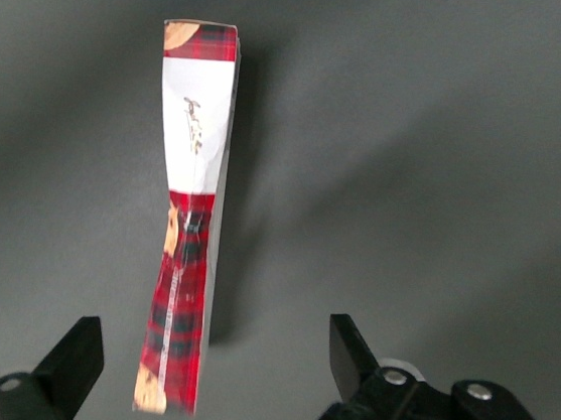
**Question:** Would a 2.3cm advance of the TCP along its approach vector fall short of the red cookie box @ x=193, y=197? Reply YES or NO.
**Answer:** YES

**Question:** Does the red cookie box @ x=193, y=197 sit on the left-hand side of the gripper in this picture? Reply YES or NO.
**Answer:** YES

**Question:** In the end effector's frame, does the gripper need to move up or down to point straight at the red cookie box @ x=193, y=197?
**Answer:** up

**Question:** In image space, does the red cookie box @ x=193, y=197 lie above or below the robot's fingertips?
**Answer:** above

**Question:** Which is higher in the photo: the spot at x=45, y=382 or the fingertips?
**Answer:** the fingertips

